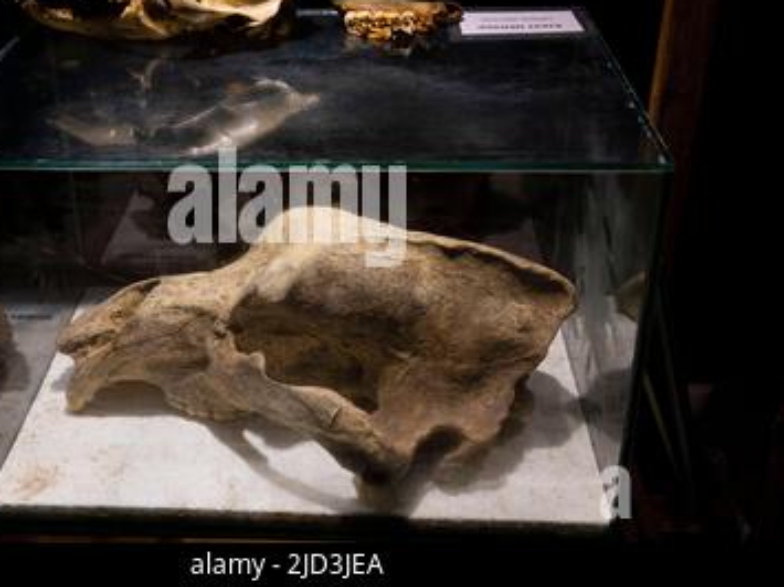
the large fossil bone near (334,340) → the white label card near (520,23) length ... 0.33 m
longest extent of the white label card ... 0.11 m
true length of the large fossil bone near (334,340) ... 0.42 m
the large fossil bone near (334,340) z distance from camera ... 1.29 m
